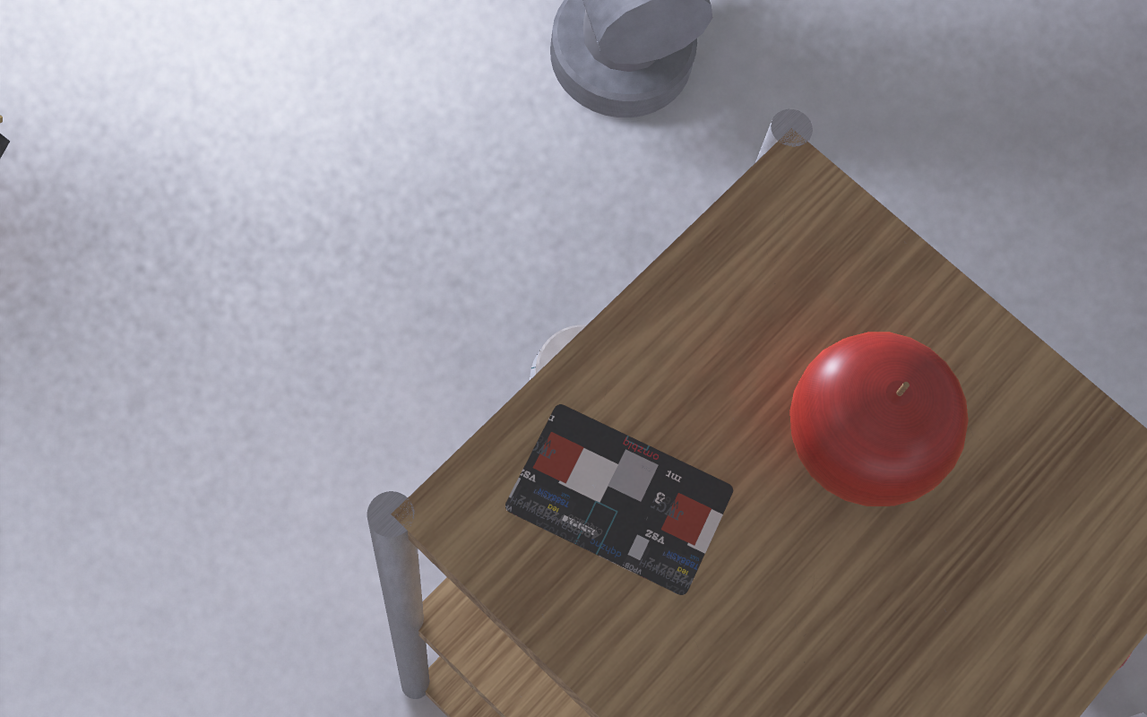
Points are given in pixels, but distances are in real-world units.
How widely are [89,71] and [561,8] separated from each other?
15.12 inches

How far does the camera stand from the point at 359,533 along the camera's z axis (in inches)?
45.40

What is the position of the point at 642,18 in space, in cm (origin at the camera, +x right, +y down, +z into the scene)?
(5.1, -25.1, 116.1)

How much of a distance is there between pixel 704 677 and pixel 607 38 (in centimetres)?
63.8

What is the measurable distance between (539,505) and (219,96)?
0.708 m

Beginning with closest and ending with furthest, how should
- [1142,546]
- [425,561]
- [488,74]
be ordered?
[1142,546], [425,561], [488,74]

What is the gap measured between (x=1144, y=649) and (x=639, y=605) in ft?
2.128

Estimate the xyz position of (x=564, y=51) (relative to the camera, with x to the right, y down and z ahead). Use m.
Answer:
(-0.008, -0.247, 1.265)

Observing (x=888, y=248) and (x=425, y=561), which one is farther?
(x=425, y=561)

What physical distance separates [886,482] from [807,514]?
0.055 m

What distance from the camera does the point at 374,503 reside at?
670 mm

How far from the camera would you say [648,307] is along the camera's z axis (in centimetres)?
71.0

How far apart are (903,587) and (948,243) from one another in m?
0.646

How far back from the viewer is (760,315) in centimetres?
71.3

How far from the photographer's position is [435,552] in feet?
2.181

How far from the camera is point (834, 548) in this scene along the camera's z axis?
678 mm

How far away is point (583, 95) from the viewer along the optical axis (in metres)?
1.269

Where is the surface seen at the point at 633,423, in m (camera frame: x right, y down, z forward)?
(0.026, 0.029, 0.691)

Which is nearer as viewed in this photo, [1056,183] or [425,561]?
[425,561]

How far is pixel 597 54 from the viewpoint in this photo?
4.122 feet

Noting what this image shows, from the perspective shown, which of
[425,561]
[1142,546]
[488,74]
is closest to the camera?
[1142,546]

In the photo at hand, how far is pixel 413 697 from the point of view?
1.109 m
